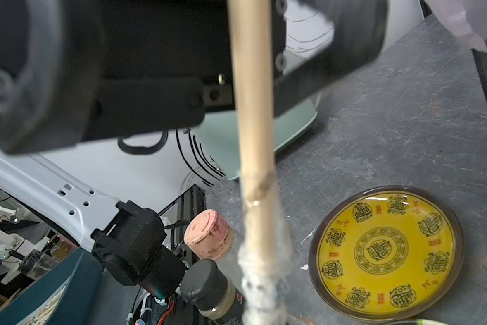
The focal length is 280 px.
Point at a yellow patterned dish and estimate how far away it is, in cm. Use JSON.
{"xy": [386, 245], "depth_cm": 28.8}
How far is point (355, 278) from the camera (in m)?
0.283
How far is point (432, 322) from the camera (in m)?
0.206
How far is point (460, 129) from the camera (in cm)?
34.5
